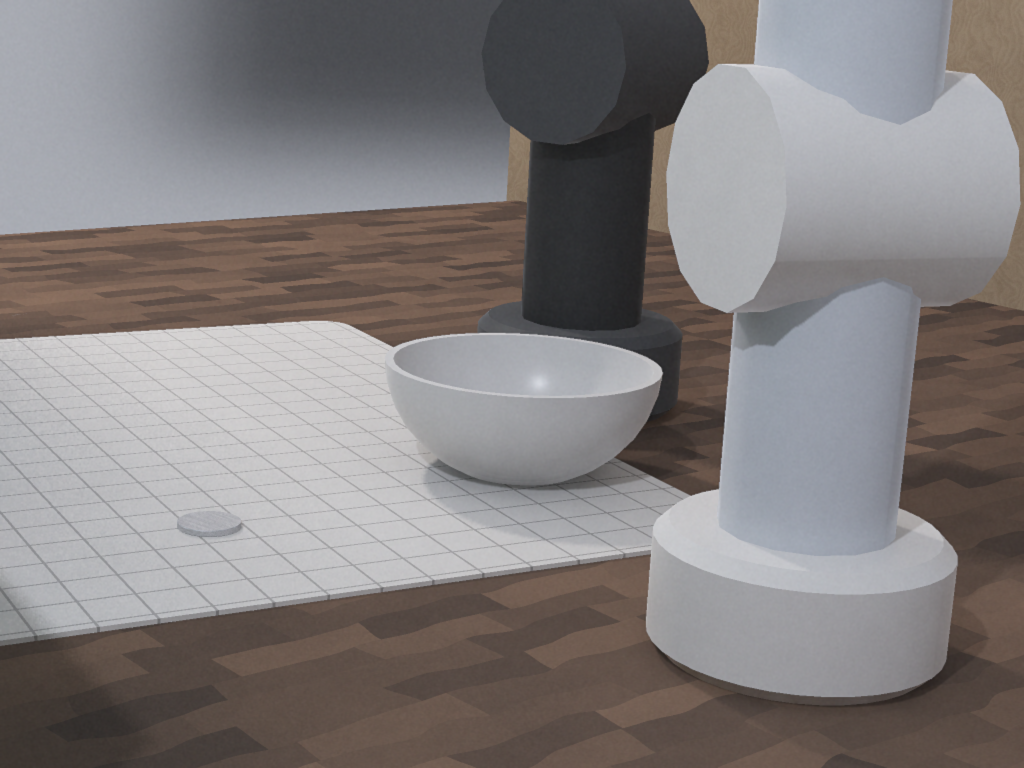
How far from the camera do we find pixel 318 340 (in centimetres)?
81.7

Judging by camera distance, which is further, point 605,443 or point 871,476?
point 605,443

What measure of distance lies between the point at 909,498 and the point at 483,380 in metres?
0.159

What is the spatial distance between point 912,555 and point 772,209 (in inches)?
3.98

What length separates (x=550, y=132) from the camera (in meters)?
0.677

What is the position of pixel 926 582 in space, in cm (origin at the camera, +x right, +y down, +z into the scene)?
(10.4, 5.0, 45.2)

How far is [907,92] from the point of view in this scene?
0.432m

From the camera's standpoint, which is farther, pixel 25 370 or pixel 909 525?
pixel 25 370

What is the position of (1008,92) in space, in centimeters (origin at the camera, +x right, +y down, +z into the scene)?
(26.9, -15.8, 97.9)

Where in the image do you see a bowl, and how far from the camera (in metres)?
(521, 423), 0.585 metres

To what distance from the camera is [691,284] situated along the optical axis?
1.518 ft

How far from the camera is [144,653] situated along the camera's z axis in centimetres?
46.2

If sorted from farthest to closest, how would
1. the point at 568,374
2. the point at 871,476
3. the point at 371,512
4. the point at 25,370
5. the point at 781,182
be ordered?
the point at 25,370 > the point at 568,374 > the point at 371,512 > the point at 871,476 > the point at 781,182

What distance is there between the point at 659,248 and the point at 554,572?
610 millimetres

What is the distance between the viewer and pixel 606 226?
2.270 feet

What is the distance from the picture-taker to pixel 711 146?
17.71 inches

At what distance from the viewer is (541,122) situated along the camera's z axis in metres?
0.678

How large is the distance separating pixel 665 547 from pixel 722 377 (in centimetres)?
33.4
